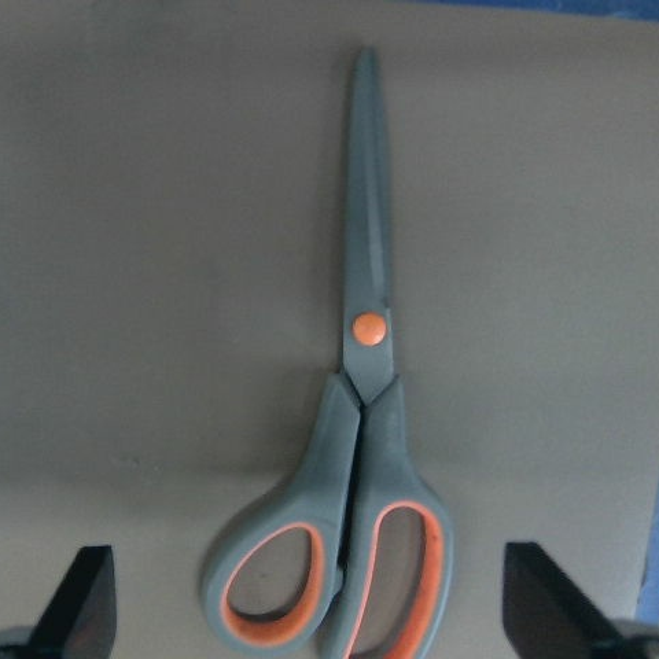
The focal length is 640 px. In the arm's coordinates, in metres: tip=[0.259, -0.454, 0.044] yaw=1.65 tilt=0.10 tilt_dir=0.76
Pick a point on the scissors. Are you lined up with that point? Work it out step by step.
Scissors: pixel (361, 452)
Going straight down, the gripper lands at: (286, 492)
Error right in the picture: about 0.024 m
Error up in the picture: about 0.012 m
Picture right, in the arm's axes = (cos(yaw), sin(yaw)) = (cos(1.65), sin(1.65)) = (-0.079, 0.997)
Picture up, in the arm's axes = (-sin(yaw), cos(yaw)) = (-0.997, -0.079)
Move = error right * picture right + error up * picture up = 0.024 * (-0.079, 0.997) + 0.012 * (-0.997, -0.079) = (-0.014, 0.023) m
Goal = tip + move = (0.259, -0.454) + (-0.014, 0.023) = (0.245, -0.431) m
Length of the move = sqrt((-0.014)^2 + 0.023^2) = 0.027 m
Lined up (within 0.02 m)? 0.027 >= 0.02, so no
